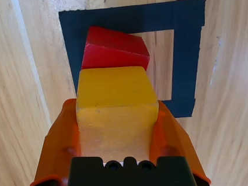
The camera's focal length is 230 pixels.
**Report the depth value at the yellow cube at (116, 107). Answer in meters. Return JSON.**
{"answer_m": 0.114}

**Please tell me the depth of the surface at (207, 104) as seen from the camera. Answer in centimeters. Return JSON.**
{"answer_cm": 20.9}

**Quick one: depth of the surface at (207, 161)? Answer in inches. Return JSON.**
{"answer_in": 9.7}

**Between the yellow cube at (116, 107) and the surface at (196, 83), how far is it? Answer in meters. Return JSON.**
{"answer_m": 0.107}

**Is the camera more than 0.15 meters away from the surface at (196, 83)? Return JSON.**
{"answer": true}

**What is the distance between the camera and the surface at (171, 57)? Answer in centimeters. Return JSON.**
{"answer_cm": 18.4}

